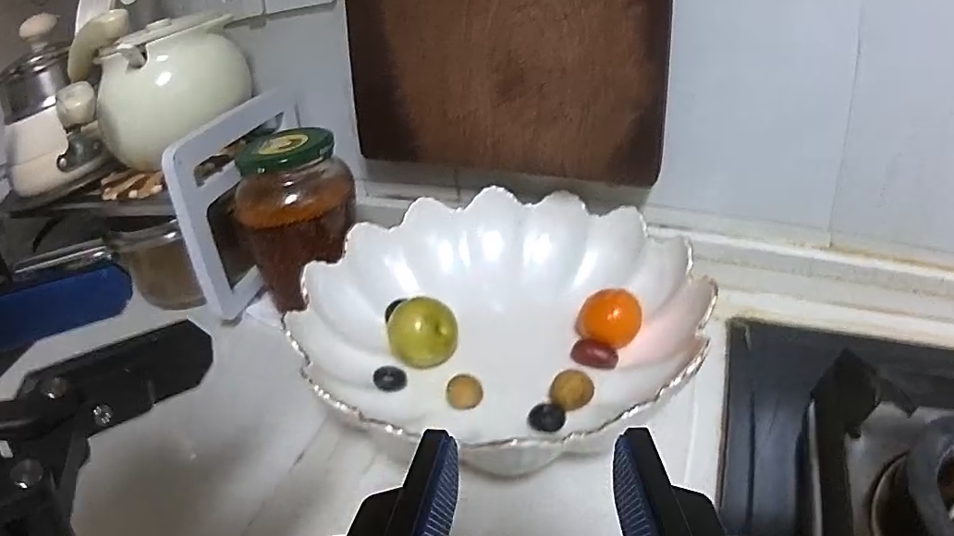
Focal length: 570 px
nearer to lens (the green fruit located at x=421, y=328 / the white scalloped dish) - The green fruit.
the green fruit located at x=421, y=328_width - 47 mm.
